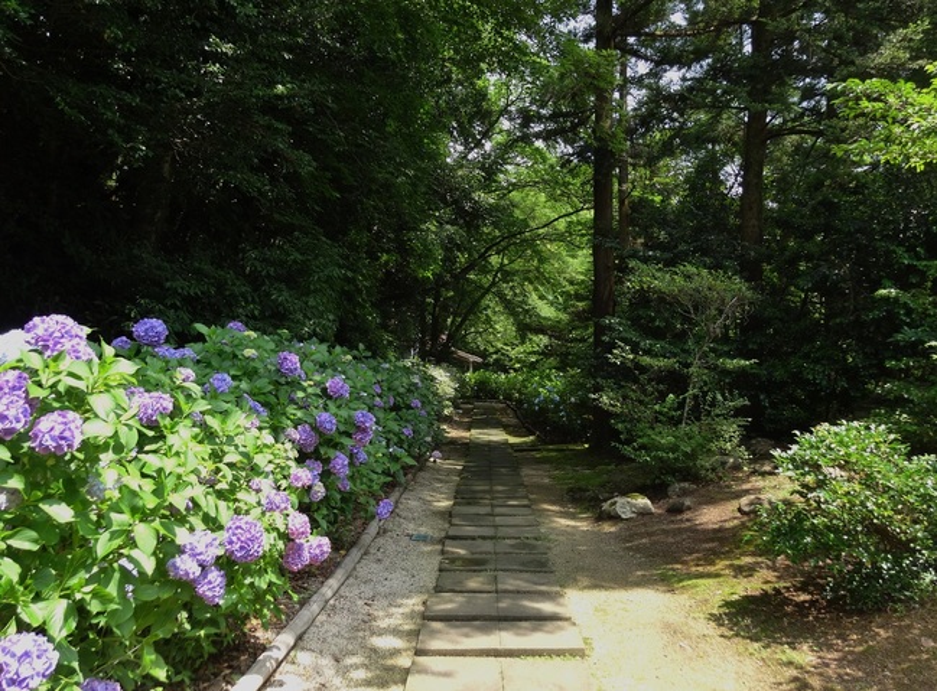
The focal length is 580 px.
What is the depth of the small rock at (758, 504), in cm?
561.7
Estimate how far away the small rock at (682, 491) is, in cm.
672.3
